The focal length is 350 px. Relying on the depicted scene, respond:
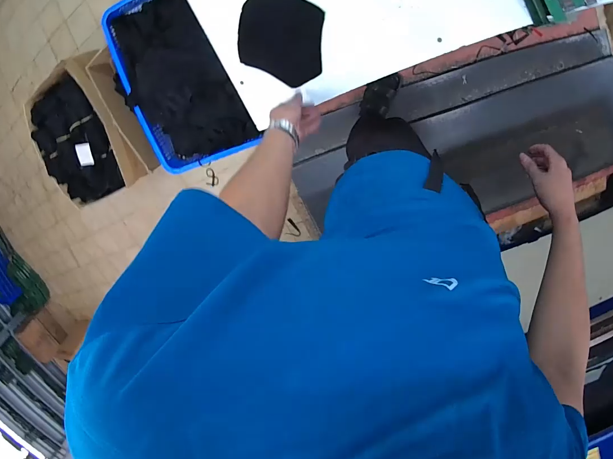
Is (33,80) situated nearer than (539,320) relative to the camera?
No

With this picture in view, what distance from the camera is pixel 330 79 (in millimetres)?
660

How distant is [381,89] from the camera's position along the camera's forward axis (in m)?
1.208

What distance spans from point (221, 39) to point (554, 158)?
68.4 centimetres

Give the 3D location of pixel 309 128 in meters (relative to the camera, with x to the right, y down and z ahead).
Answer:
(0.007, -0.210, 0.702)

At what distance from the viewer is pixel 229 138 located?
101.8 cm

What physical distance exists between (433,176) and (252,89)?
43.6cm

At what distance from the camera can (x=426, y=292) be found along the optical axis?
0.227 m

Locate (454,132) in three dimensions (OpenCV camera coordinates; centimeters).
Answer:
(59.8, -37.9, 126.5)

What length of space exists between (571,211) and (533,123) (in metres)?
1.015

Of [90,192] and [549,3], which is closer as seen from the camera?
[549,3]

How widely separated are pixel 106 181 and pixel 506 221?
1.760 metres

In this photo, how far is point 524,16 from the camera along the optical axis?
49.6cm

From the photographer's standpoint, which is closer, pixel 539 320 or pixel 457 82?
pixel 539 320

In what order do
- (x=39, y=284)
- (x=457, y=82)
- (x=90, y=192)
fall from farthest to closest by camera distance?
(x=39, y=284)
(x=90, y=192)
(x=457, y=82)

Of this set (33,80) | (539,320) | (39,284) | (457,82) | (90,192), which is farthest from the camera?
(39,284)

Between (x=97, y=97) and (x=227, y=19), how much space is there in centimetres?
72.8

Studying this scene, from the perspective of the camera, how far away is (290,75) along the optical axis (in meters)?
0.662

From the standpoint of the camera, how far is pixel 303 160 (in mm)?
1460

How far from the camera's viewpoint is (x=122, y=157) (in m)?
1.132

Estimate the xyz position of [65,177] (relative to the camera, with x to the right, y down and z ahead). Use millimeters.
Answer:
(-1018, -194, 1199)

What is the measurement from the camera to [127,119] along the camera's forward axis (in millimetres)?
1112

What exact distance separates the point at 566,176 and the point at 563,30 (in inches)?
38.51
